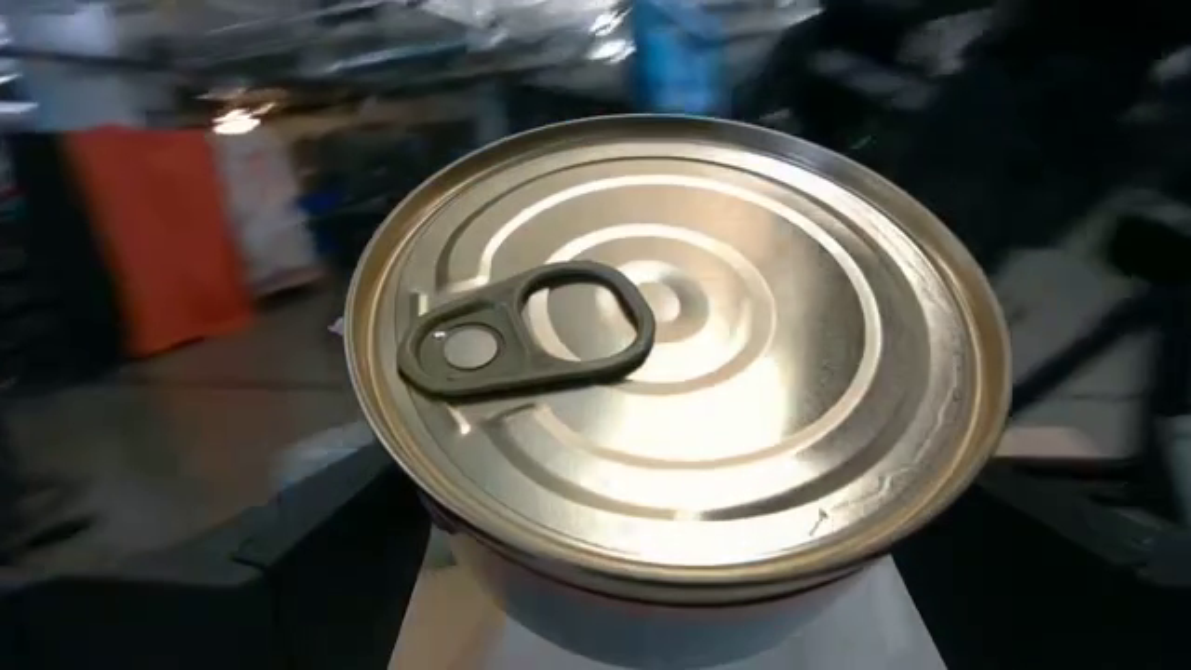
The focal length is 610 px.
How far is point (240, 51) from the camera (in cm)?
406.8
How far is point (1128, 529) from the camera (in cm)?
6.6
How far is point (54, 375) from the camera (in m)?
3.494
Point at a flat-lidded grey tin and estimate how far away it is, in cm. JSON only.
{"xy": [700, 482], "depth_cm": 6.5}
